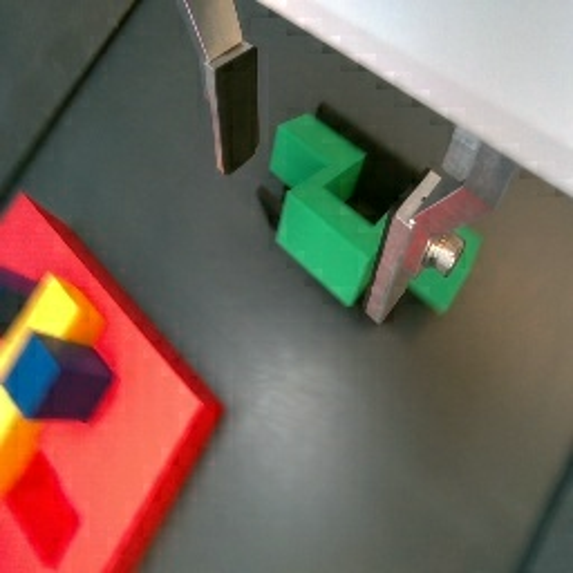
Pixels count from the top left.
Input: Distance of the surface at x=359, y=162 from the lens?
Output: About 28.2 centimetres
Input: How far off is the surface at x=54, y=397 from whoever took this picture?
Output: About 21.7 centimetres
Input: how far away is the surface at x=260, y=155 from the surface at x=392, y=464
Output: About 23.7 centimetres
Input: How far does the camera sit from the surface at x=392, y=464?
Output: About 26.4 centimetres
